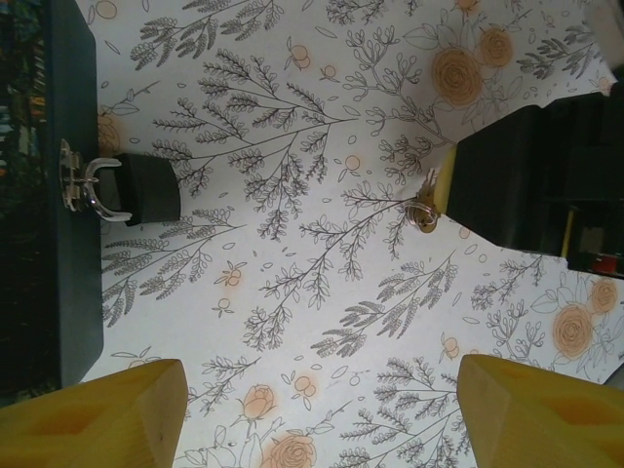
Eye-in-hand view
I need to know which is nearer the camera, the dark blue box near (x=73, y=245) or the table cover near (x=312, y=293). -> dark blue box
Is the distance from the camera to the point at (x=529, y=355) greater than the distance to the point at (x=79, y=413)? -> yes
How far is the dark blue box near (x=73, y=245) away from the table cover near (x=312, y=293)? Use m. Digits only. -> 0.123
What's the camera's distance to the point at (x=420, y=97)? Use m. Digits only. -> 0.241
